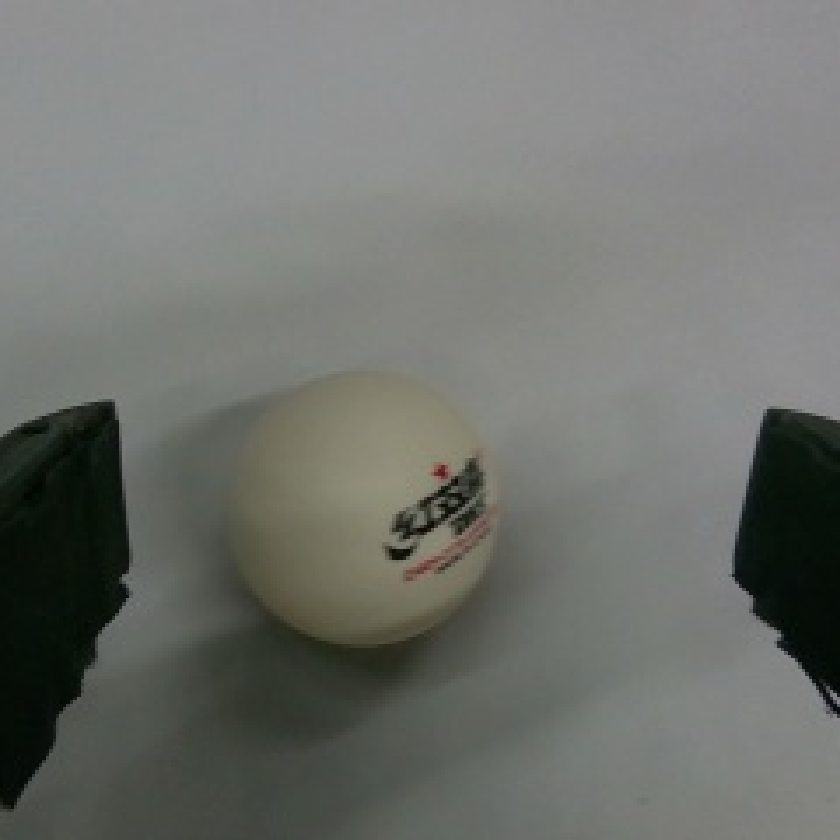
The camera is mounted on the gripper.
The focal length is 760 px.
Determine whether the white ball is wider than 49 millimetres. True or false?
False
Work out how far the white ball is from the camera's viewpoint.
Around 95 millimetres
